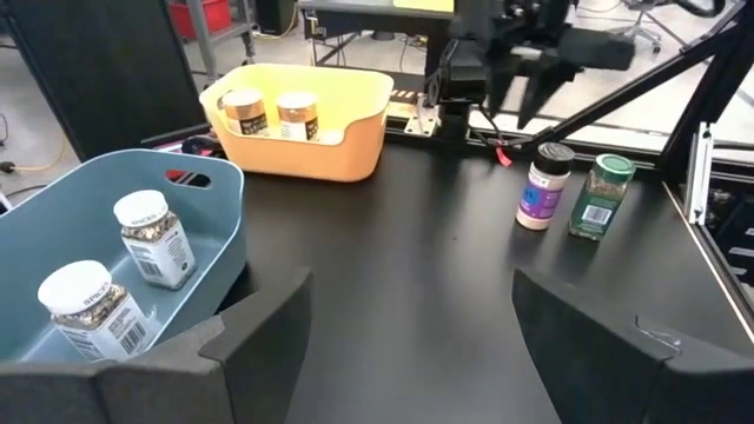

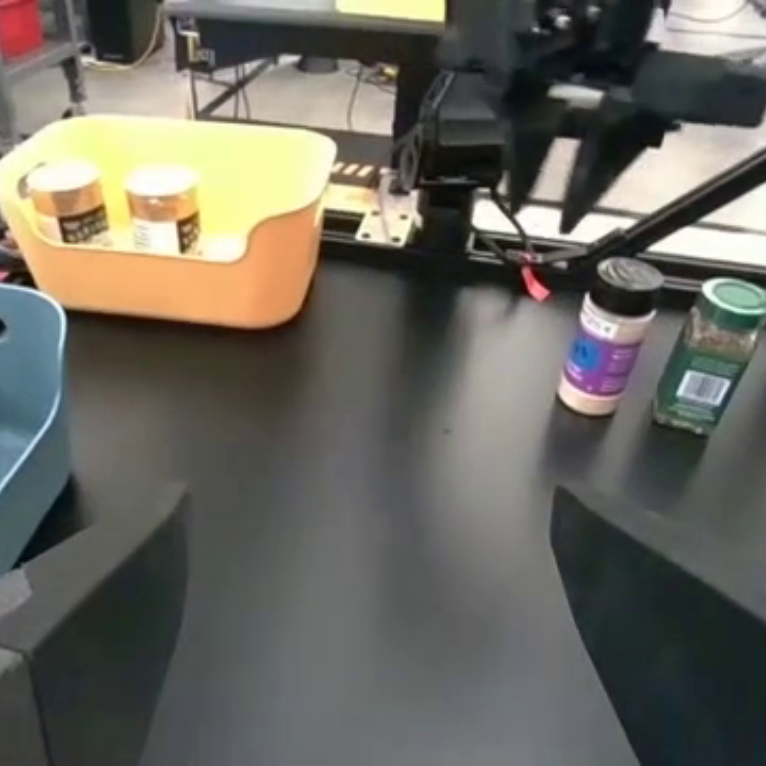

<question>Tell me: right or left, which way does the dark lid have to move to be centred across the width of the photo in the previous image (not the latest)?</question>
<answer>left</answer>
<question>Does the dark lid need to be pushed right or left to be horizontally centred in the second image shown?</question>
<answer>left</answer>
